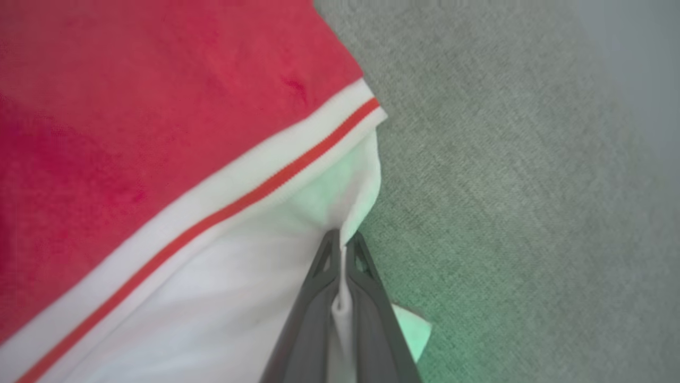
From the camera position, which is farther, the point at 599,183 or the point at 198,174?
the point at 599,183

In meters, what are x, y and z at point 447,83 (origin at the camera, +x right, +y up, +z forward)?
(0.041, 0.049, 0.100)

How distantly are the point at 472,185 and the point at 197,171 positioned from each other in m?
0.100

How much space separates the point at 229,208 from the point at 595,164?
15.0cm

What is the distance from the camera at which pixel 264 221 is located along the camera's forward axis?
0.092 meters

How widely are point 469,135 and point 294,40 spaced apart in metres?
0.074

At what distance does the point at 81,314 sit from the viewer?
0.268 ft

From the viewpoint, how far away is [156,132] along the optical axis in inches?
3.44

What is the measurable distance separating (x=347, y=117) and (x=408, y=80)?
2.7cm

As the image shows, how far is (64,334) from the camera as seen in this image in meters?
0.080

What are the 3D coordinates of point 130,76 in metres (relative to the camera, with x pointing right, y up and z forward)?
(-0.071, 0.046, 0.086)

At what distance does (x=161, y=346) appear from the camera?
8.5 centimetres

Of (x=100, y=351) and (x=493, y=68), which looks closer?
(x=100, y=351)

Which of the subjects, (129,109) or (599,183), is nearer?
(129,109)

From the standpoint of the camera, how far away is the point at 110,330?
8.4cm

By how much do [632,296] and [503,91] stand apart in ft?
0.354

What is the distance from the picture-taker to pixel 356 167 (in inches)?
3.84

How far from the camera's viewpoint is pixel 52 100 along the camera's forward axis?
8.2 cm

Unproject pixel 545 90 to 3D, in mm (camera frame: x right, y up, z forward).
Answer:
(85, 51, 107)

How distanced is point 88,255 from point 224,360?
2.21 inches

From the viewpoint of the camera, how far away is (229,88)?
9.2 cm
